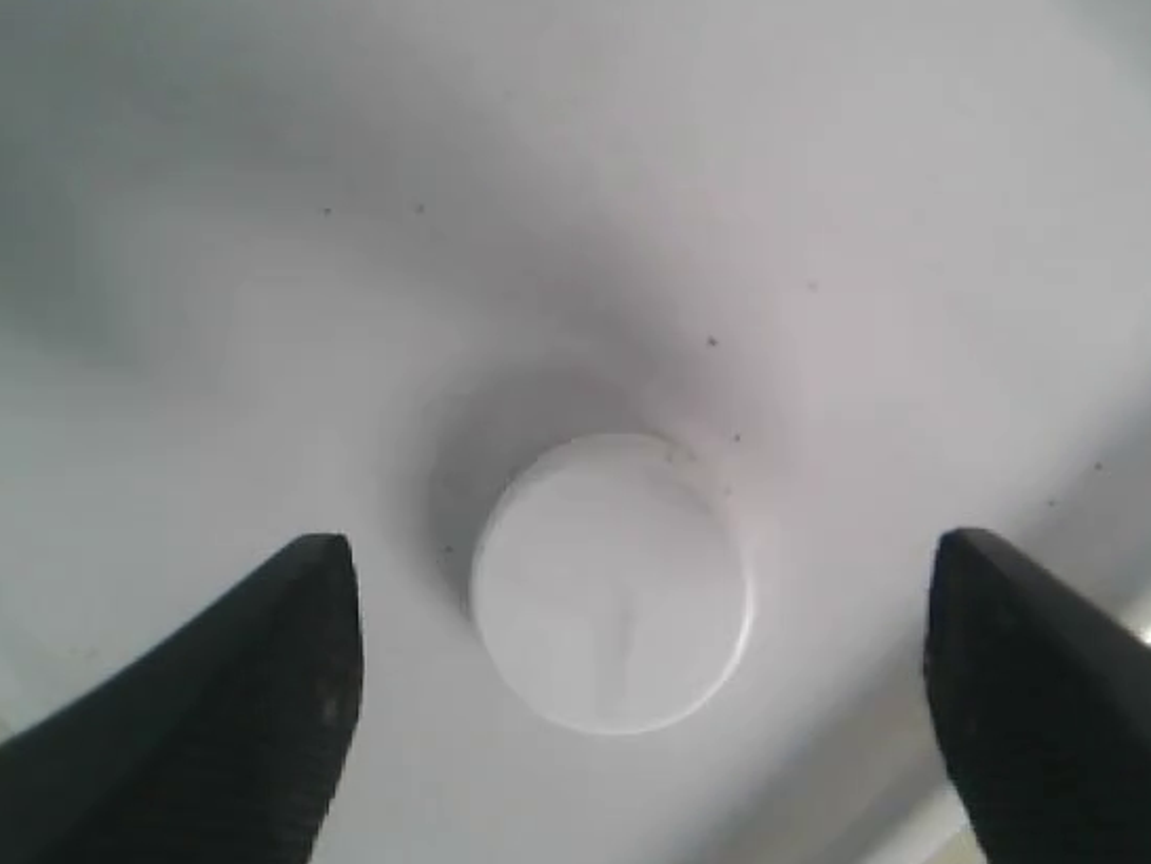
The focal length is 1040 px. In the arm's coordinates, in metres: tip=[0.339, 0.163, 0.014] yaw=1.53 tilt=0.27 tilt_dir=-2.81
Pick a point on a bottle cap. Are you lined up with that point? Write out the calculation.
Bottle cap: pixel (614, 580)
Going straight down, the gripper lands at: (665, 524)
Offset right in the image ≈ -0.008 m
Offset up in the image ≈ -0.008 m
Image right, in the arm's axes = (cos(yaw), sin(yaw)) = (cos(1.53), sin(1.53)) = (0.041, 0.999)
Image up, in the arm's axes = (-sin(yaw), cos(yaw)) = (-0.999, 0.041)
Move = offset right * image right + offset up * image up = -0.008 * (0.041, 0.999) + (-0.008) * (-0.999, 0.041) = (0.008, -0.008) m
Target = tip + move = (0.339, 0.163) + (0.008, -0.008) = (0.347, 0.155) m
Length of the move = sqrt(0.008^2 + (-0.008)^2) = 0.011 m
Lined up (within 0.02 m)? 0.011 < 0.02, so yes
